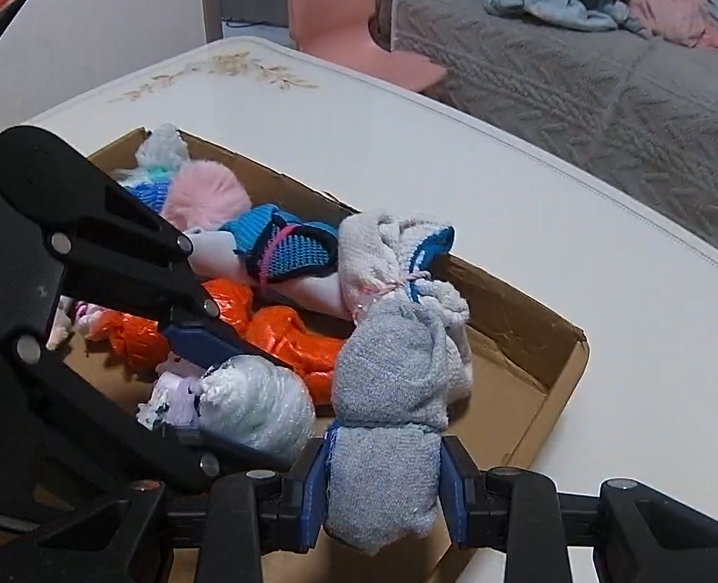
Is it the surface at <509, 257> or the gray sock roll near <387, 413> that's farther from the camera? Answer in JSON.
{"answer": "surface at <509, 257>"}
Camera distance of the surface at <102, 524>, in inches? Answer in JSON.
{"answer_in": 2.9}
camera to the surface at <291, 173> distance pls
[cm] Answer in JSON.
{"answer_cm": 34.5}
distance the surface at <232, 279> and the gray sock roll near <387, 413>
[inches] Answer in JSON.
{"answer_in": 5.3}
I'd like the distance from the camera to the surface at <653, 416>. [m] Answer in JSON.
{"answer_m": 0.211}
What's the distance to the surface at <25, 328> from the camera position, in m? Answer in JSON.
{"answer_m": 0.097}
